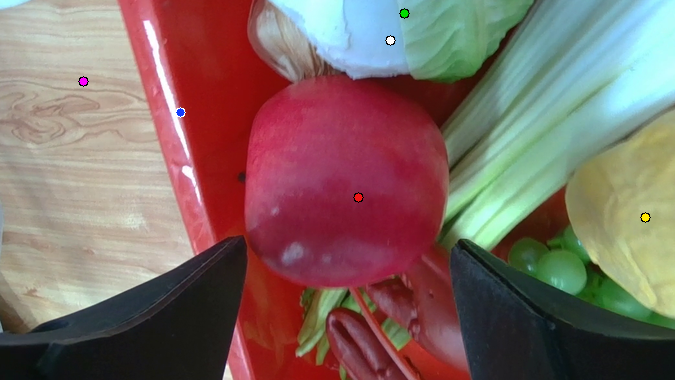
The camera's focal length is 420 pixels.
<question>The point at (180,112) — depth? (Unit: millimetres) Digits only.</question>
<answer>136</answer>
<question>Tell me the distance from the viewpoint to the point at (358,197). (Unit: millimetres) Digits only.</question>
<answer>128</answer>
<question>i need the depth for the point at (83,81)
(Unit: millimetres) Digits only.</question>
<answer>240</answer>
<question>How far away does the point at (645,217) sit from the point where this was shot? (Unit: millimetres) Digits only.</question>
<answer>116</answer>
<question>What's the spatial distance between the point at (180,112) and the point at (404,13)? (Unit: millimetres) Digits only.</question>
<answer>76</answer>
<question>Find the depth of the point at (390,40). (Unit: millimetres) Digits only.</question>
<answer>115</answer>
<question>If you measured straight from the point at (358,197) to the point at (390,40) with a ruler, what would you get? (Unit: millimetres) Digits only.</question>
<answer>46</answer>
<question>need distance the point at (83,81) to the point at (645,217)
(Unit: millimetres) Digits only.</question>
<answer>272</answer>
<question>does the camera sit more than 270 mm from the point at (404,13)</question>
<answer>no</answer>
